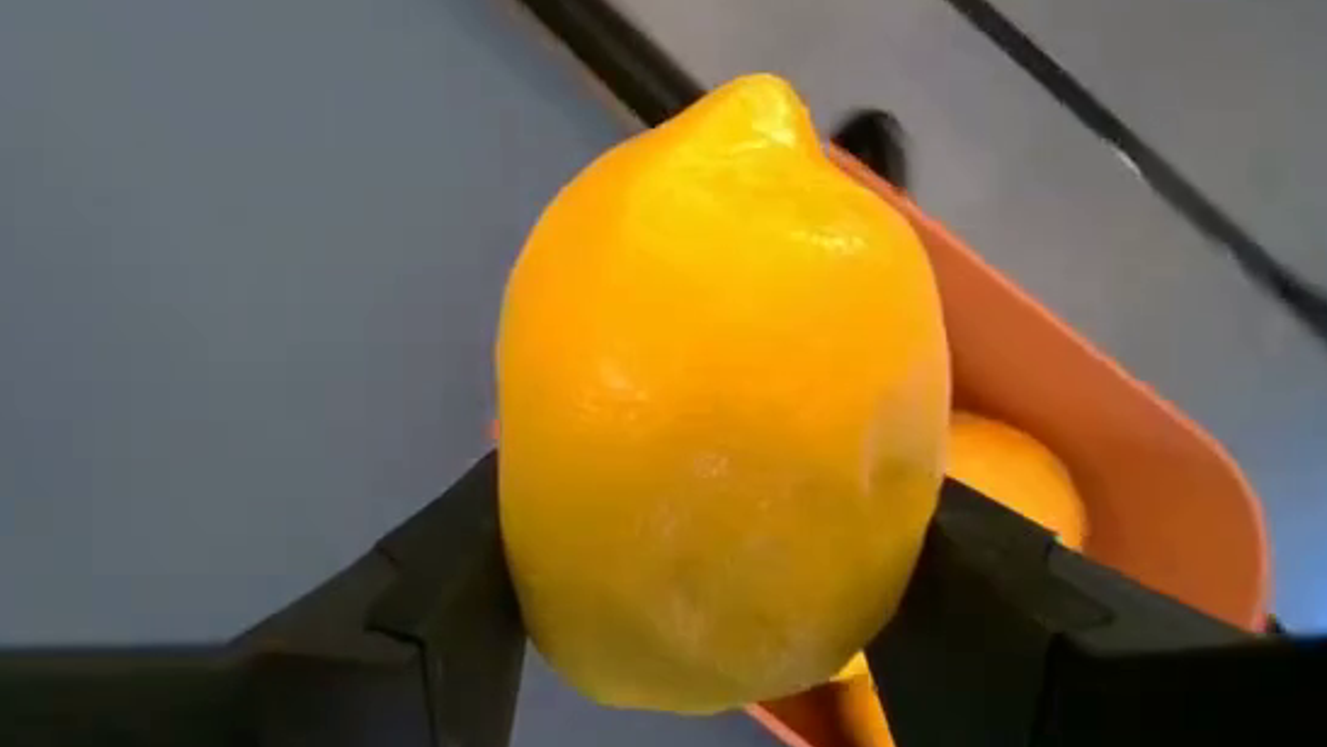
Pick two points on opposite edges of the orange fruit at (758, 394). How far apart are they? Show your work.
True span ~ 4.3 cm
Opposite edges: (498, 394), (947, 394)
Span in the image = 947 - 498 = 449 px
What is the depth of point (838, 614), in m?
0.075
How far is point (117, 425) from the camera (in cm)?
24.9
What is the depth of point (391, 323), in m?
0.277
